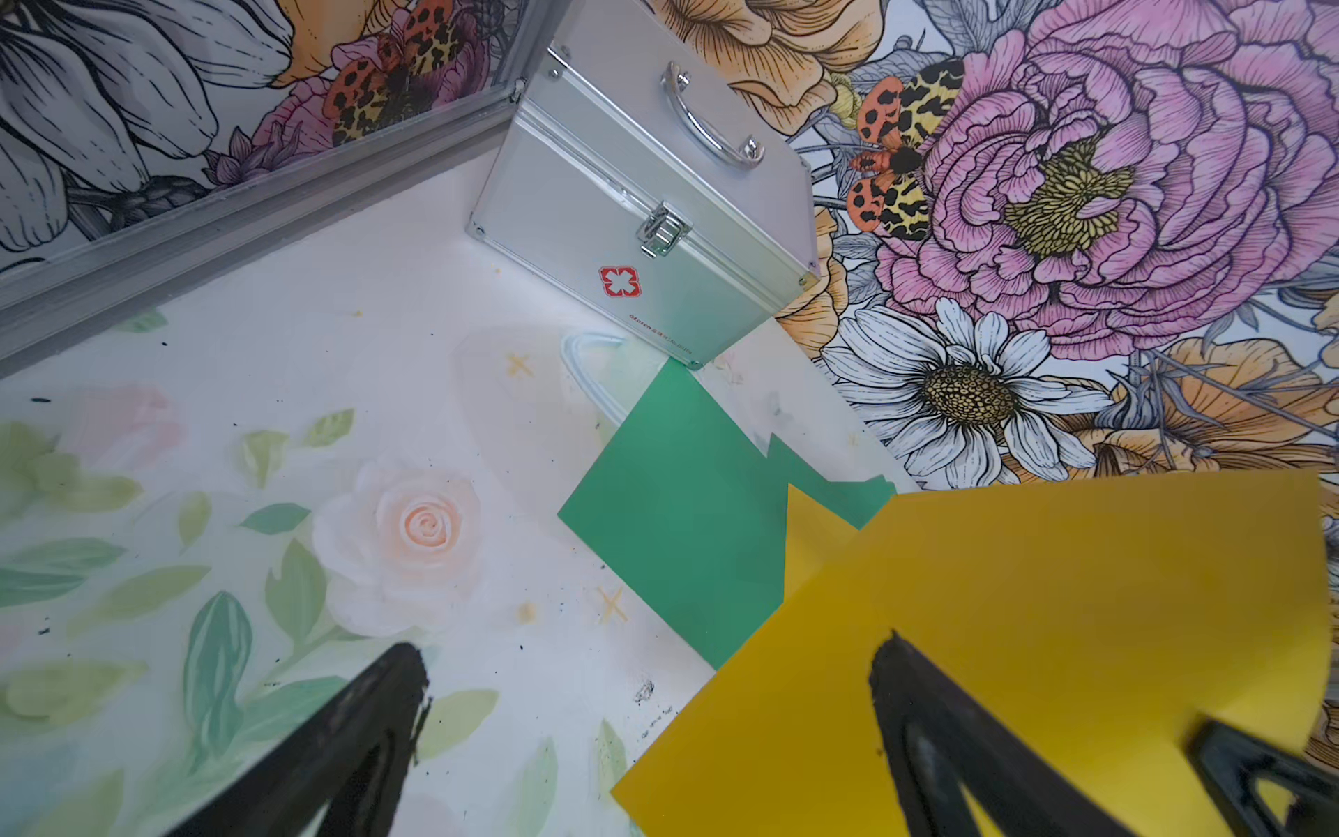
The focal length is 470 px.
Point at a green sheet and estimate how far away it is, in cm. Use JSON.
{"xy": [676, 507], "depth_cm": 40.7}
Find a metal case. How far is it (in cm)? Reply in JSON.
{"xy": [648, 193], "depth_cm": 33.5}
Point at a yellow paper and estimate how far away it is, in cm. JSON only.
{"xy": [820, 533], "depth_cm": 51.1}
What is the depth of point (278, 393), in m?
0.27
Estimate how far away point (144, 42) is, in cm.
22.7
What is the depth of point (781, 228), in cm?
36.6
